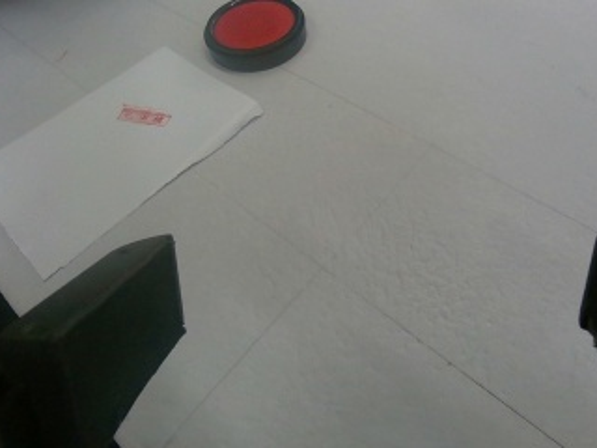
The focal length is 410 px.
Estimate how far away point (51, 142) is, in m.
0.249
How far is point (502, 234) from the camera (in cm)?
19.2
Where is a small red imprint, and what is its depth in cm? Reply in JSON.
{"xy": [140, 116], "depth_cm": 25.3}
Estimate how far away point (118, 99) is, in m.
0.263
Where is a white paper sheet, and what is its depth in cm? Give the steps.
Position in the image: (62, 183)
Edges: (3, 227), (206, 75)
Size in the image = sqrt((206 - 3)**2 + (227 - 75)**2) = 254 px
Physical size ~ 14.6 cm
Distance from the camera = focal length * physical size / size in the image = 410 * 14.6 / 254 = 23.6 cm
